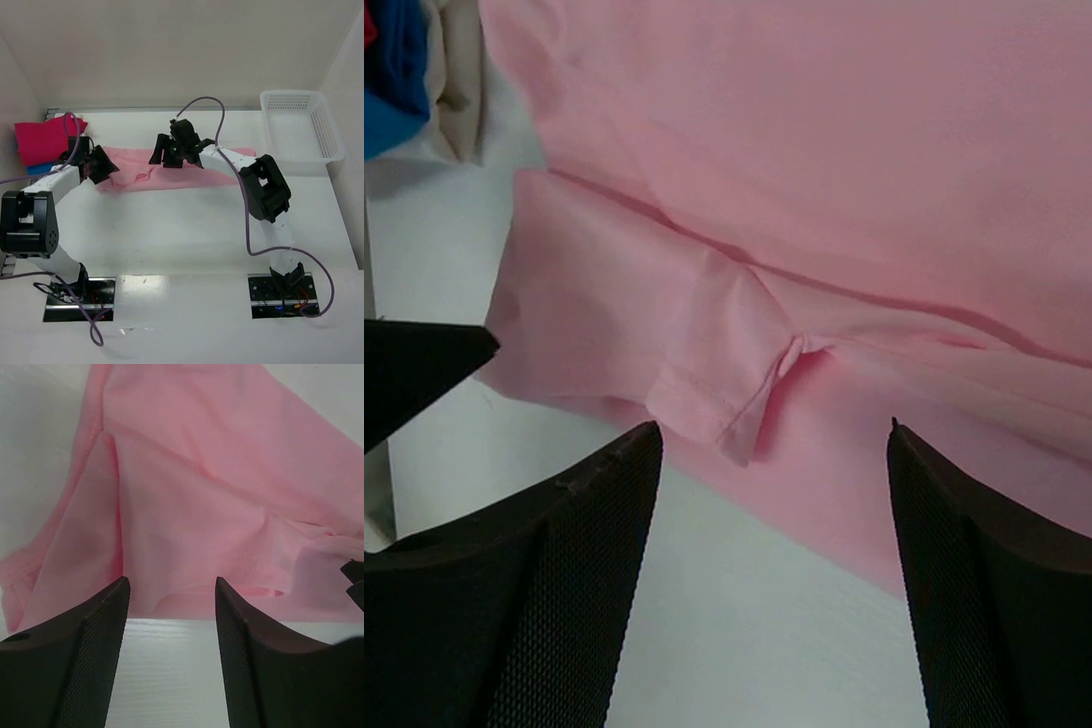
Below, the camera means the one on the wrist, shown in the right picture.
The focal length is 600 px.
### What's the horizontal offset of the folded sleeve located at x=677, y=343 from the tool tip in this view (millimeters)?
38 to the left

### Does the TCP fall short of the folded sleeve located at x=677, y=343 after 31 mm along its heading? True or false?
true

